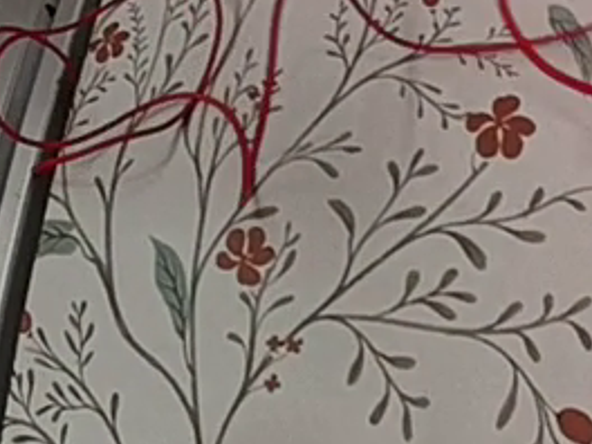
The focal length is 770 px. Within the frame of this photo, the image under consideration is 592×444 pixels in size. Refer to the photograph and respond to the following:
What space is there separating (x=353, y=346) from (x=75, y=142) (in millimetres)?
108

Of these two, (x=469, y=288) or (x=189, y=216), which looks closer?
(x=469, y=288)

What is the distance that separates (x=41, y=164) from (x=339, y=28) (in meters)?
0.102

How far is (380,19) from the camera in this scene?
22.5cm

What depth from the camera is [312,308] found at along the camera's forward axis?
195 millimetres

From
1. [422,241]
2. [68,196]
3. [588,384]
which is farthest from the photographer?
[68,196]

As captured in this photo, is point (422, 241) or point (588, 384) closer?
point (588, 384)

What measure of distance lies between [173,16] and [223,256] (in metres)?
0.088

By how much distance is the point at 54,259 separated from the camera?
0.217 metres

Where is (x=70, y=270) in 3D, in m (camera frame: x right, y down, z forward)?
(-0.065, 0.014, 0.214)

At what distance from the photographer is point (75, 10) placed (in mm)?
255

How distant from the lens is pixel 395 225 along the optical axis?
19.9 cm

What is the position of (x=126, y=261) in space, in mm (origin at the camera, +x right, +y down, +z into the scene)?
(-47, 11, 211)

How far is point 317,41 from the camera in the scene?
0.744ft

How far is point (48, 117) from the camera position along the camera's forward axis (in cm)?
23.8

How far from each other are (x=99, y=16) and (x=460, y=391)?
17.0 cm

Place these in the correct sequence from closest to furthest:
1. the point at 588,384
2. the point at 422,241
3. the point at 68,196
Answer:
the point at 588,384, the point at 422,241, the point at 68,196

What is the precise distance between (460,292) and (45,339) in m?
0.115

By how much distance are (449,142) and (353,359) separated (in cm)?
6.5

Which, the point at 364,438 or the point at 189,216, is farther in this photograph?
the point at 189,216

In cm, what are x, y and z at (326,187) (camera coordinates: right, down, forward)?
(0.8, -0.9, 20.7)

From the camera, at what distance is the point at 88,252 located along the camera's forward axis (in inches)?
8.47

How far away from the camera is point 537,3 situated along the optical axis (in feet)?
0.711
